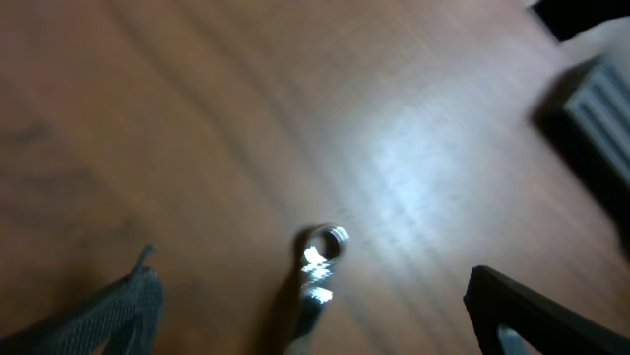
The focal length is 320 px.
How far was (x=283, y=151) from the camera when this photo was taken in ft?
0.504

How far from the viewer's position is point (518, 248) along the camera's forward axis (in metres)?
0.184

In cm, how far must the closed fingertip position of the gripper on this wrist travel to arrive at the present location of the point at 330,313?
6.0

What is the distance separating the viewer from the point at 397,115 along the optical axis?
0.575ft

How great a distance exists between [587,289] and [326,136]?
0.616 ft

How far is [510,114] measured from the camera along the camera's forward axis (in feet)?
0.654

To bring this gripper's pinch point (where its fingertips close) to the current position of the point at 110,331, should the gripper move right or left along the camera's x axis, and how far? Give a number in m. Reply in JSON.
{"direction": "left", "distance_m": 0.046}

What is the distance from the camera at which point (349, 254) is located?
0.507ft

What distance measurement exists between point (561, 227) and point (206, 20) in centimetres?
23.6

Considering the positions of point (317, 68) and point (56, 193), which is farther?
point (317, 68)

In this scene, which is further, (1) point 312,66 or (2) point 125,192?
(1) point 312,66

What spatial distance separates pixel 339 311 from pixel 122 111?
0.131 meters

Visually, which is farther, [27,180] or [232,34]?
[232,34]

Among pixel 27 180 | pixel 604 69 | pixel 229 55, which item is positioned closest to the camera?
pixel 27 180

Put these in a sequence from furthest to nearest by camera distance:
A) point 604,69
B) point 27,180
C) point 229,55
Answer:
point 604,69, point 229,55, point 27,180

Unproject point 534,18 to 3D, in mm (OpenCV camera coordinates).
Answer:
(155, -110, 221)

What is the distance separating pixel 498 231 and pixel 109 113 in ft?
0.679

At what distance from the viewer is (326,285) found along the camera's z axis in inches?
5.81

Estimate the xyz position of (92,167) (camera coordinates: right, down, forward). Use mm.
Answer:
(-90, -4, 129)

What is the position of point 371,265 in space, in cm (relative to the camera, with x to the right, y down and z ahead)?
(2.9, 4.4, 15.7)

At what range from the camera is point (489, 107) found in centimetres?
19.6

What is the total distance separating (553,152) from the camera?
205mm

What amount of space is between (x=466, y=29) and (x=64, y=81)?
0.719 feet

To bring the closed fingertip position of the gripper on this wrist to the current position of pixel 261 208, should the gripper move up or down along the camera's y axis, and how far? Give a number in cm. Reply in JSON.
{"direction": "up", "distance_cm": 2.0}

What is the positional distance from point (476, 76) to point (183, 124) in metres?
0.173

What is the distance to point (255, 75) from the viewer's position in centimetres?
15.6

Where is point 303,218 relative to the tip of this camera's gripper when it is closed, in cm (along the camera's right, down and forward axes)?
(-0.4, -1.5, 5.6)
